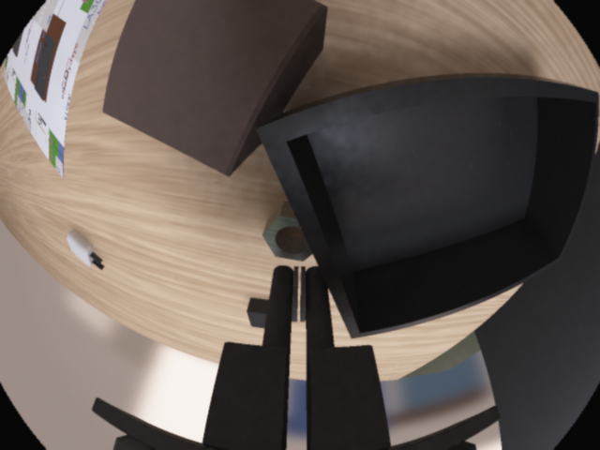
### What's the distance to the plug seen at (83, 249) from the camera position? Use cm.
13.5 centimetres.

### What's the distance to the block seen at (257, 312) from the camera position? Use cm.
14.4 centimetres.

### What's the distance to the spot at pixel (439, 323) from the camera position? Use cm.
17.1 centimetres.

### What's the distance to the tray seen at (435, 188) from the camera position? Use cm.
8.8 centimetres.

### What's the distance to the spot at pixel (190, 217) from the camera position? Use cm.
11.5 centimetres.

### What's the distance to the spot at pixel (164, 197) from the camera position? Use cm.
10.7 centimetres.

